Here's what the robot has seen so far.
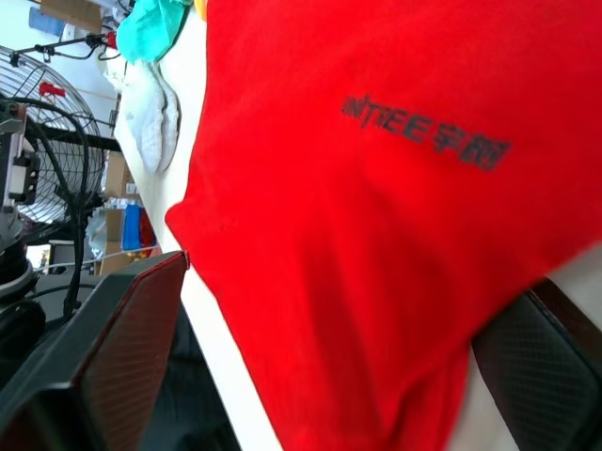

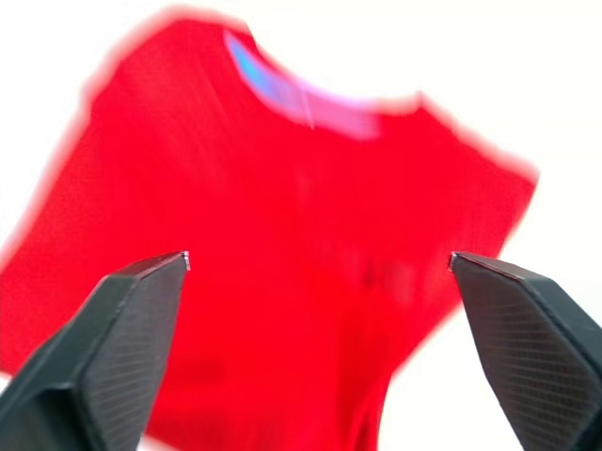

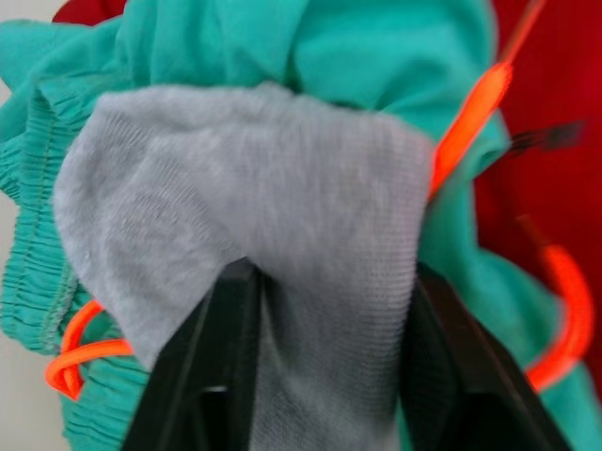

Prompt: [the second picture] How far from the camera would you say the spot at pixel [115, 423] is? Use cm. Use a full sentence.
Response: The spot at pixel [115, 423] lies at roughly 6.1 centimeters from the camera.

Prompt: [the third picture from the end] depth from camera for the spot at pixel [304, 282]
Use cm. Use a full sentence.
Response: The spot at pixel [304, 282] lies at roughly 12.3 centimeters from the camera.

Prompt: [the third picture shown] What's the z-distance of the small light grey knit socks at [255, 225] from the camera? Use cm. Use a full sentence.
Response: From where the picture was taken, the small light grey knit socks at [255, 225] is about 8.3 centimeters away.

